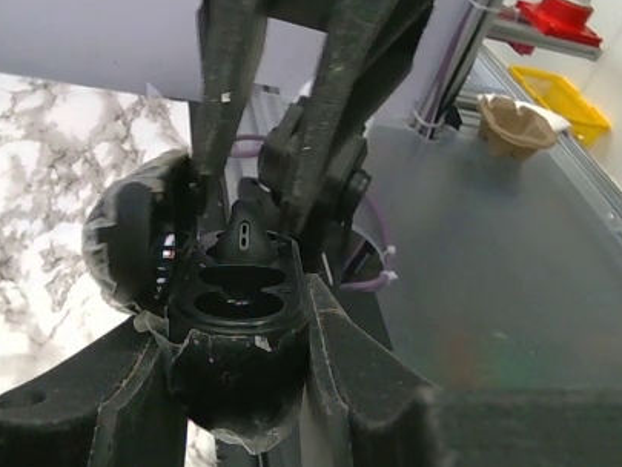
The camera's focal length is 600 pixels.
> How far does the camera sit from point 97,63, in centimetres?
I'd estimate 70.5 cm.
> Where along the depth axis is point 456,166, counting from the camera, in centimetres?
80.1 cm.
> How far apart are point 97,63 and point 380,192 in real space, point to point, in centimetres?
About 37.2 cm.
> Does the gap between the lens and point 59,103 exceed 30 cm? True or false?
true
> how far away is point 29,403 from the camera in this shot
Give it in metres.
Maybe 0.071 m.
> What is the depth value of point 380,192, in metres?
Roughly 0.697 m from the viewpoint.
